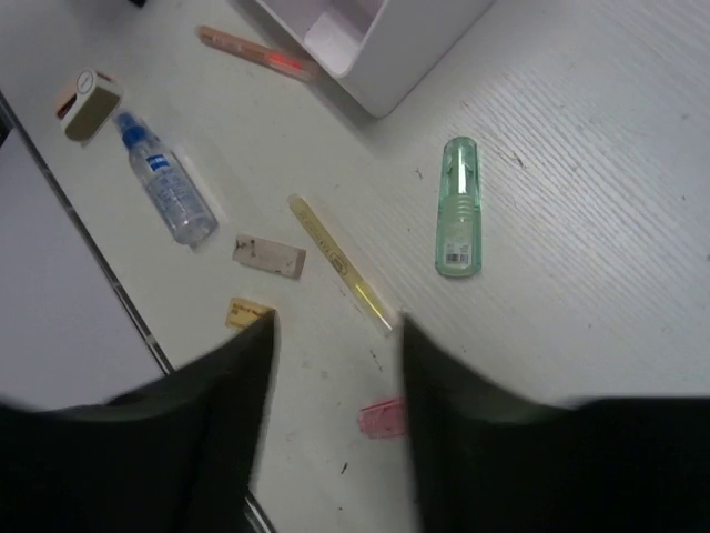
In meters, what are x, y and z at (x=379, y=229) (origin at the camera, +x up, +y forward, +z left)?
(0.029, 0.293, -0.016)

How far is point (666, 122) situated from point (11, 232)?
1.833ft

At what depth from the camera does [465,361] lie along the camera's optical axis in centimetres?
26.9

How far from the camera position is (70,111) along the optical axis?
37.5 cm

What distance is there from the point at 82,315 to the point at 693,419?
455 mm

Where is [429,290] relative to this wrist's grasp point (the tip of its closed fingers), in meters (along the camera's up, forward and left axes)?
(0.006, 0.130, -0.054)

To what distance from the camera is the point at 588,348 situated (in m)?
0.244

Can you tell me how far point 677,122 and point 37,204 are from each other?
1.721 ft

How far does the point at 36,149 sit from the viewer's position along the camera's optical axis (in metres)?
0.439

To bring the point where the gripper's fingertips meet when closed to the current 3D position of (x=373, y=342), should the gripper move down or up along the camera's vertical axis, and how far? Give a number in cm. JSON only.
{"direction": "down", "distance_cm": 3.0}

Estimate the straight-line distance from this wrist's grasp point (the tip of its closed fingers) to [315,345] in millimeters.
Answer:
163

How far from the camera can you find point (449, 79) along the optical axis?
27.8 cm

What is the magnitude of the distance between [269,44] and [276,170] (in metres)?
0.098

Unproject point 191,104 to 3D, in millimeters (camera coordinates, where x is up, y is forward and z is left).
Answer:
(139, 357, 136)

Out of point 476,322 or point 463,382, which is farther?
point 476,322

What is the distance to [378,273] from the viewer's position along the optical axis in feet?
0.958

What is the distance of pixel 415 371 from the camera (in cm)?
10.7

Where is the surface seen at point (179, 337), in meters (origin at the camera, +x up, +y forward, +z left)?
(-0.052, 0.354, 0.144)

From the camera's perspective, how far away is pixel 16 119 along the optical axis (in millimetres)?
447

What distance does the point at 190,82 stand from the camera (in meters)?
0.358

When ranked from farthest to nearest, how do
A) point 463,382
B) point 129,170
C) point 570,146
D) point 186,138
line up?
point 129,170 → point 186,138 → point 570,146 → point 463,382

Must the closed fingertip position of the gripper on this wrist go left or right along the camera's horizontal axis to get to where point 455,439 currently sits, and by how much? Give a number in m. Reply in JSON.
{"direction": "right", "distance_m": 0.021}

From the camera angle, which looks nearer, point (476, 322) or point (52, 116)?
point (476, 322)

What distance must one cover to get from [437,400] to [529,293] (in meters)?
0.199

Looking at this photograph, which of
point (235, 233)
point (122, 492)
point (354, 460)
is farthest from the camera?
point (235, 233)

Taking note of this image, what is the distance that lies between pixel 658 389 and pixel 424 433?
0.203 metres

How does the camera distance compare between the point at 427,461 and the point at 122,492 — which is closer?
the point at 122,492
